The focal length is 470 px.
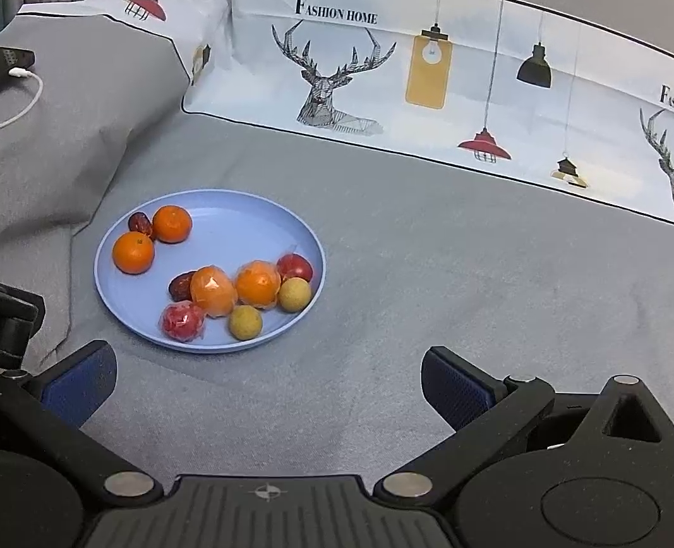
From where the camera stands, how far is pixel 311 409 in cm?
32.3

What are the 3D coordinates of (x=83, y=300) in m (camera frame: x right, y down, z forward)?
(-0.208, 0.025, 0.351)

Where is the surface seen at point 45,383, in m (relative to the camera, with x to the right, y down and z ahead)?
(-0.062, 0.025, 0.087)

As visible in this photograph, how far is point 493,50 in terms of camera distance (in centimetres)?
62.7

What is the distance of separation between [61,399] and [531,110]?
2.352 ft

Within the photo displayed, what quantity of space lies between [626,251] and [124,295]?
1.850 feet

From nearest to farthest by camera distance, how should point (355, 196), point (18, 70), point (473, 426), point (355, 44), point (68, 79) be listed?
point (473, 426) < point (18, 70) < point (68, 79) < point (355, 196) < point (355, 44)

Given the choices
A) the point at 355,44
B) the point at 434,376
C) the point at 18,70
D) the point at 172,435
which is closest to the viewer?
the point at 434,376

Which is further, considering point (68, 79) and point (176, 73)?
point (176, 73)

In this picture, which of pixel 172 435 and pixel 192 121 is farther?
pixel 192 121

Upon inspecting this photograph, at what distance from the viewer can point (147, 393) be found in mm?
308

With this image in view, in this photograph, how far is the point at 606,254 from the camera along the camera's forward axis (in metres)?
0.504

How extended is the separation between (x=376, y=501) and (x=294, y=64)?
71.5cm

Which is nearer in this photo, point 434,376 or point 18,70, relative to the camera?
point 434,376

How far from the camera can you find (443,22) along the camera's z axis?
24.52 inches

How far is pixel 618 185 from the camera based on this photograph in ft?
2.027

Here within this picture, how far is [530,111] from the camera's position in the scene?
2.126 ft

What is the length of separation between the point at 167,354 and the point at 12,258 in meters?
0.155

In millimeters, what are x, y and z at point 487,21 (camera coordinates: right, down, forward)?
(237, -367, 610)

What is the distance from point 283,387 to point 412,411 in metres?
0.095

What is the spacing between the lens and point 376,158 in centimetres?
59.2

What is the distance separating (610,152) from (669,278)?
0.252 m

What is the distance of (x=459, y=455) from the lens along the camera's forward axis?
6.9cm
